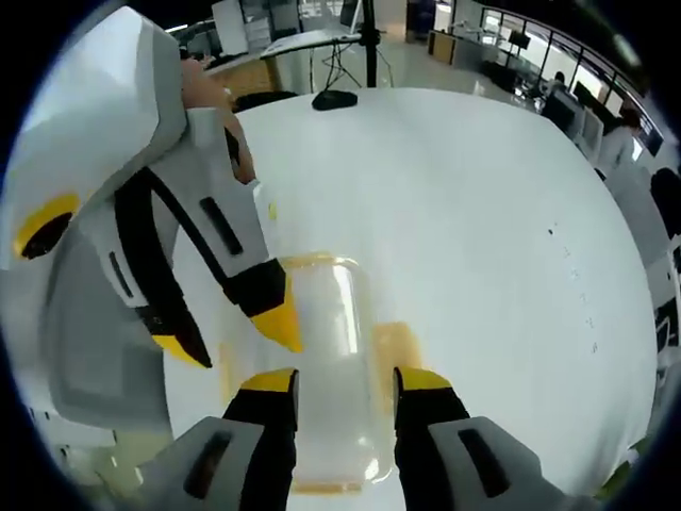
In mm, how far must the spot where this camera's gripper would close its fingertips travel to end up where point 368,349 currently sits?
80

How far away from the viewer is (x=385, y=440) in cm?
16.0

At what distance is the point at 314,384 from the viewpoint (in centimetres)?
18.9

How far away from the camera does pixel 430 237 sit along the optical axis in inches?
9.87

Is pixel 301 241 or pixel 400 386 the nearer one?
pixel 400 386

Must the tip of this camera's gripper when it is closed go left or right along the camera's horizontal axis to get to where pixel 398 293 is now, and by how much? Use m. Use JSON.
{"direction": "right", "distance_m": 0.045}

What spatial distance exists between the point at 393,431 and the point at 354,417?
0.040 metres

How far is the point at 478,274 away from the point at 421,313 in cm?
8.7

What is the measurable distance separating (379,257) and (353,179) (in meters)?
0.124

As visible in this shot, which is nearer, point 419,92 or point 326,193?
point 326,193

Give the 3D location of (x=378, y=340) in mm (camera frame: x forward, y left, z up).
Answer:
(205, -33, -75)

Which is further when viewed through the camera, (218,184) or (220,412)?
(220,412)

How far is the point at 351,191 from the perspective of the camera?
288 mm

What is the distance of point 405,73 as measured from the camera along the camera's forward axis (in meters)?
2.162

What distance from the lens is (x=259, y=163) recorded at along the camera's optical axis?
13.00 inches

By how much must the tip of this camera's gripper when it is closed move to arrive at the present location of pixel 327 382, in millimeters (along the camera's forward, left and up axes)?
(62, 27, -58)

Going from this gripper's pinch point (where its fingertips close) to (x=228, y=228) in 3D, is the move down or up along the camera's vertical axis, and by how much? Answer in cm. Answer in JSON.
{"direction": "up", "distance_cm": 6.8}

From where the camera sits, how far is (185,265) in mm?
254

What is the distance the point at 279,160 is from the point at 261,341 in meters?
0.274

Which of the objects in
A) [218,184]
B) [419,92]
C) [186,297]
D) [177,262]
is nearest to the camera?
[218,184]

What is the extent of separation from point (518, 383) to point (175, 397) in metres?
0.398

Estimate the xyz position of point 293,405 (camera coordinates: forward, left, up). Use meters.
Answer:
(0.072, 0.019, -0.055)

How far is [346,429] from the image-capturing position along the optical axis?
0.168 m

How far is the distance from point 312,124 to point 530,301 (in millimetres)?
463

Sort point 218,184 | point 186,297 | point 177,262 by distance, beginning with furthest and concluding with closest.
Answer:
1. point 177,262
2. point 186,297
3. point 218,184

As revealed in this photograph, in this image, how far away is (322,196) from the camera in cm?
28.6

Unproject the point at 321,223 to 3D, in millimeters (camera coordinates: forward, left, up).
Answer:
(266, 26, 46)
